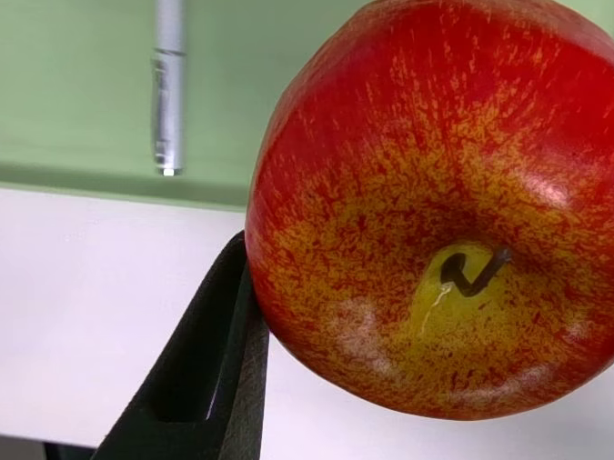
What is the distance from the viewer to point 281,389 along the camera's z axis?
0.28 meters

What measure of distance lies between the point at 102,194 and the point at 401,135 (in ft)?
0.66

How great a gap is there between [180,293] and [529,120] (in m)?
0.22

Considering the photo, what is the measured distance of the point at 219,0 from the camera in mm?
227

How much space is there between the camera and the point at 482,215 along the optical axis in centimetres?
8.2

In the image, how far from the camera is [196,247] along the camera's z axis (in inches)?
10.42

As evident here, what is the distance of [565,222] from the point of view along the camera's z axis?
0.08 metres

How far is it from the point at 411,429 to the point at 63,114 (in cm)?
20.2

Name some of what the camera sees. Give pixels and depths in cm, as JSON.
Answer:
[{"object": "pen", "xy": [168, 55], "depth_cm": 23.1}]

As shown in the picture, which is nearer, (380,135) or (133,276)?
(380,135)

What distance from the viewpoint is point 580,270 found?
8.2cm

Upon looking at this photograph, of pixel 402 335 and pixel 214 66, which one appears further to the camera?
pixel 214 66

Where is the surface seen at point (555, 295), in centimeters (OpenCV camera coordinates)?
(3.8, 1.0, 8.5)

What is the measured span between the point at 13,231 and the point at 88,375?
0.08 m

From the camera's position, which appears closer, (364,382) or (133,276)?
(364,382)

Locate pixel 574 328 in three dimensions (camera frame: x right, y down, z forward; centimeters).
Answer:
(4.2, 1.5, 8.7)

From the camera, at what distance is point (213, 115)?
24.2 centimetres

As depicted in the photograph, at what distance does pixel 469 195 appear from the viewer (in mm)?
80
